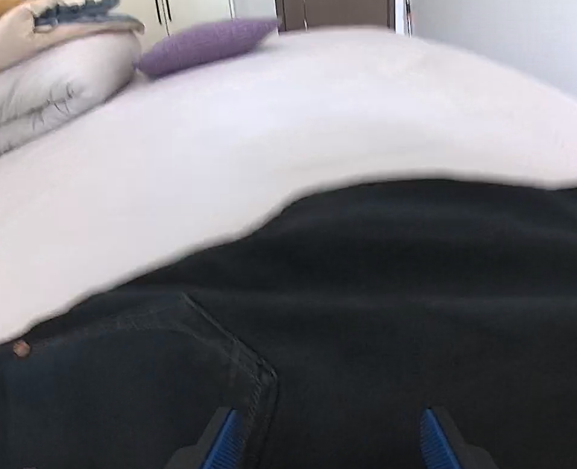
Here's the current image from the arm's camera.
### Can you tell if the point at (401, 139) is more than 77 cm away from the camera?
No.

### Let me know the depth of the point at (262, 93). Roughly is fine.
54 cm.

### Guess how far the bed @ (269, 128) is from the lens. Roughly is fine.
40 cm.

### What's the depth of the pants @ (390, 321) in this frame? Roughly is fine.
15 cm.

